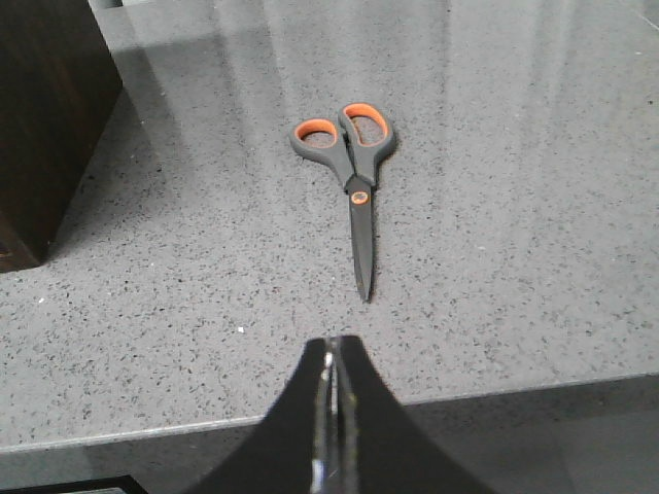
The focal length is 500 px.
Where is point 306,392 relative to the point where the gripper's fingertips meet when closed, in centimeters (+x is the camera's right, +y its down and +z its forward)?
(-0.5, -0.5, -3.0)

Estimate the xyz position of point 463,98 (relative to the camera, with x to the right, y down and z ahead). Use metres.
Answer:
(0.108, -0.114, 0.419)

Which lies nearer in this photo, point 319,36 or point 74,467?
point 74,467

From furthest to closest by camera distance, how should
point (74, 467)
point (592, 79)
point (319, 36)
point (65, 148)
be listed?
point (319, 36) → point (592, 79) → point (65, 148) → point (74, 467)

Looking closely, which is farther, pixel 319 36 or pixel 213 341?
pixel 319 36

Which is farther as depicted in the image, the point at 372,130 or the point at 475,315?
the point at 372,130

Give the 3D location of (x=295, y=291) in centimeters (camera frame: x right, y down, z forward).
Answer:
(-2.2, 3.2, 29.0)

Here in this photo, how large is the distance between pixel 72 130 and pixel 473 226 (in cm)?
30.7

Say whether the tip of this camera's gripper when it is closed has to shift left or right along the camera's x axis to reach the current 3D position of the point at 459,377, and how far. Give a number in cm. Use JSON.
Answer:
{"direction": "right", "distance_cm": 5.9}

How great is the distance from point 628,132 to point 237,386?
31.4 cm

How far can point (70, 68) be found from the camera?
0.398 m

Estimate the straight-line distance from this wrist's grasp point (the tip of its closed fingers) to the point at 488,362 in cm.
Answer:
14.8

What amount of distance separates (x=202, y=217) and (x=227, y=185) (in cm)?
3.6

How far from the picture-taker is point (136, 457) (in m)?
0.251

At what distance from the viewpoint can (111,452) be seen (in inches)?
9.67

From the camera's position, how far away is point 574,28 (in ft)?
1.592

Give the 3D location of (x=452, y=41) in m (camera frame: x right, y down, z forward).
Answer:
(0.117, -0.191, 0.498)

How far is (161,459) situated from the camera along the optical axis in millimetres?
254

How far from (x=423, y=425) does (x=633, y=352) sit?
0.104 m

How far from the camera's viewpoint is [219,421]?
23.9 centimetres

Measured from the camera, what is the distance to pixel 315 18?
587 millimetres

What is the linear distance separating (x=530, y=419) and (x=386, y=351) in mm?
77

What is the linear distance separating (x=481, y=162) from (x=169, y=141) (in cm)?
25.4

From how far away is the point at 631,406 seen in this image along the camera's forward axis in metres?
0.246

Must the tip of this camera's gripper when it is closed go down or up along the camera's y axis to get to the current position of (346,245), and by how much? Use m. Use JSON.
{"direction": "up", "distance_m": 0.026}

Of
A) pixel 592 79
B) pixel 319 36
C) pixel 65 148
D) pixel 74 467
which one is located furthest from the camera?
pixel 319 36

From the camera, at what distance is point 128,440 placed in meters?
0.240
